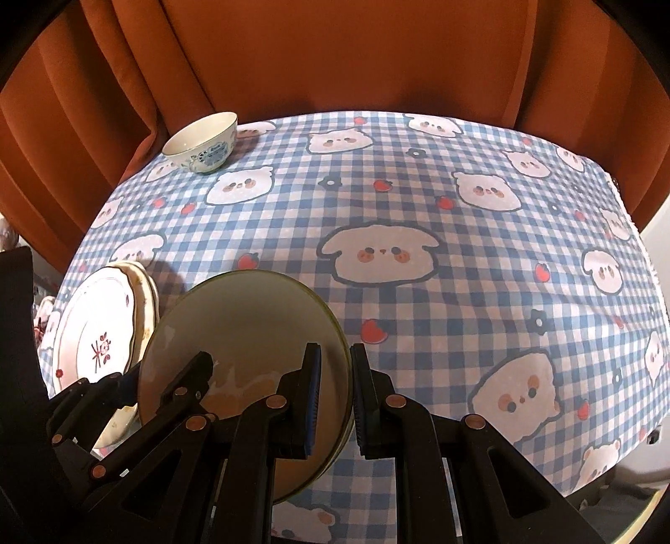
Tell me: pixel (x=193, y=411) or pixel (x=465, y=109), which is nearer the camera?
Pixel (x=193, y=411)
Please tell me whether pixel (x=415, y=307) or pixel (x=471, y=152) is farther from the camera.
Pixel (x=471, y=152)
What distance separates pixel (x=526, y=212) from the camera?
Approximately 262 mm
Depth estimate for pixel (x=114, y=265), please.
Approximately 213 mm
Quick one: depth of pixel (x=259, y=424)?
Approximately 64 mm
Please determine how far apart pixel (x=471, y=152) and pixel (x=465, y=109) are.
Approximately 124 mm
